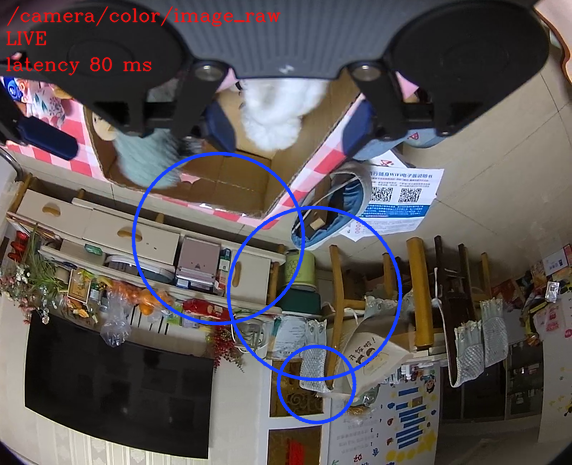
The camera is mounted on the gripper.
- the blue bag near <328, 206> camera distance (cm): 51.0
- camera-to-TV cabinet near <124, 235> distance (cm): 108.4
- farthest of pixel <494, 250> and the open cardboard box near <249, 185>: pixel <494, 250>
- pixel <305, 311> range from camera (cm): 140.0
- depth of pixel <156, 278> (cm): 114.6
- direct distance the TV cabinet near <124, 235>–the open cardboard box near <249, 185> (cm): 106.2
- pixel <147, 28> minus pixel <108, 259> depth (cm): -103.2
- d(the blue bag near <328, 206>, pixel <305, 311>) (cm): 103.9
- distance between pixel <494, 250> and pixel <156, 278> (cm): 212.7
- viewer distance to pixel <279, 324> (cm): 142.1
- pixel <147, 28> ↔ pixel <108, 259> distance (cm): 135.1
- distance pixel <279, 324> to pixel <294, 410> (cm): 58.3
